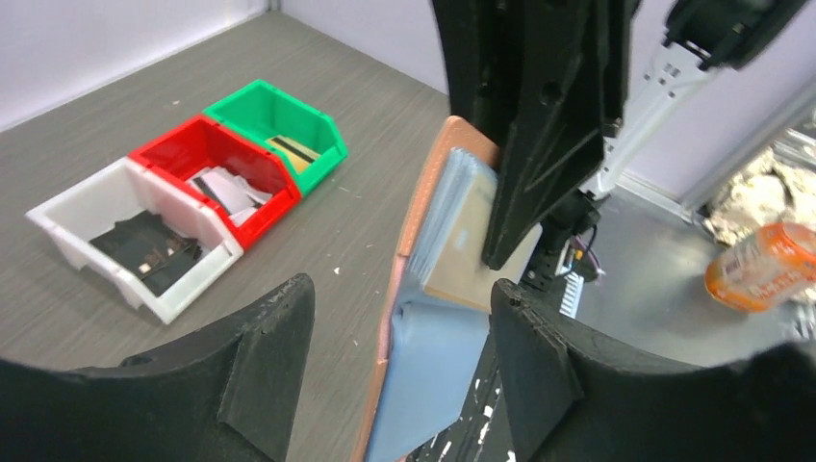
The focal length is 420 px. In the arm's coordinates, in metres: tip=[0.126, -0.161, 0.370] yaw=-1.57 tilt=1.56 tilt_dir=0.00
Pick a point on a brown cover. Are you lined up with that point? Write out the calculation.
Brown cover: pixel (457, 135)
Where the gripper would land if lowered straight down: (395, 297)
Offset right in the image ≈ 0.015 m
Offset up in the image ≈ 0.050 m
Image right, in the arm's axes = (cos(yaw), sin(yaw)) = (cos(-1.57), sin(-1.57)) = (0.001, -1.000)
Image up, in the arm's axes = (-sin(yaw), cos(yaw)) = (1.000, 0.001)
Move = offset right × image right + offset up × image up = 0.015 × (0.001, -1.000) + 0.050 × (1.000, 0.001) = (0.050, -0.015) m
Goal = tip + move = (0.126, -0.161) + (0.050, -0.015) = (0.176, -0.176) m
Distance to move = √(0.050² + (-0.015)²) = 0.052 m
Lined up (within 0.02 m)? 0.052 ≥ 0.02, so no
